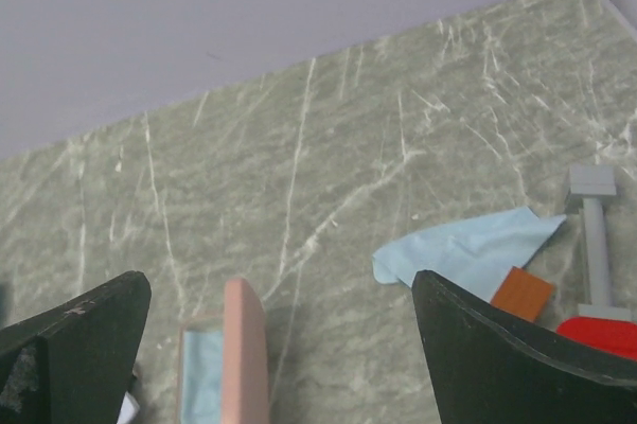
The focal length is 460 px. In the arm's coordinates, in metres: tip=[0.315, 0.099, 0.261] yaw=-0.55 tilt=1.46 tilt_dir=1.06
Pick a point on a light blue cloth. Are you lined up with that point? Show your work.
Light blue cloth: at (472, 249)
Spot straight below the gripper: (385, 421)
Gap right in the picture: about 0.089 m
Gap up in the picture: about 0.133 m
Picture right, in the arm's axes = (cos(yaw), sin(yaw)) = (cos(-0.55), sin(-0.55)) = (0.853, -0.523)
Picture up, in the arm's axes = (-sin(yaw), cos(yaw)) = (0.523, 0.853)
Move = gap right * picture right + gap up * picture up = 0.089 * (0.853, -0.523) + 0.133 * (0.523, 0.853) = (0.145, 0.067) m
New position = tip + move = (0.315, 0.099) + (0.145, 0.067) = (0.460, 0.166) m
Length of the move = sqrt(0.145^2 + 0.067^2) = 0.160 m
Lined up (within 0.02 m)? 0.160 >= 0.02, so no
